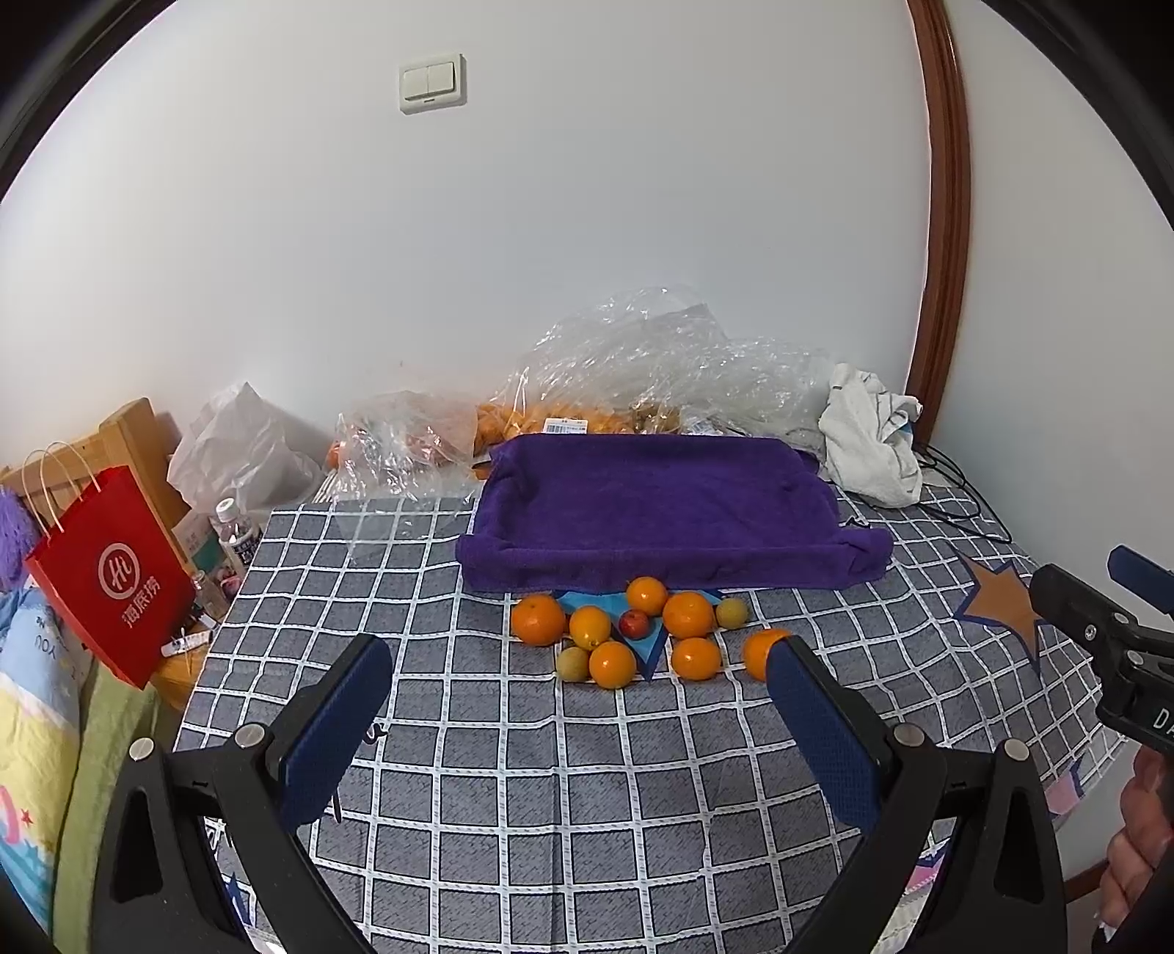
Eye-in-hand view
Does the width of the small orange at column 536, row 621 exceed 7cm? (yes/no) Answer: No.
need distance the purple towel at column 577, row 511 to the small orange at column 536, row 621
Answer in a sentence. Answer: A straight line from the purple towel at column 577, row 511 to the small orange at column 536, row 621 would be 16.0cm long.
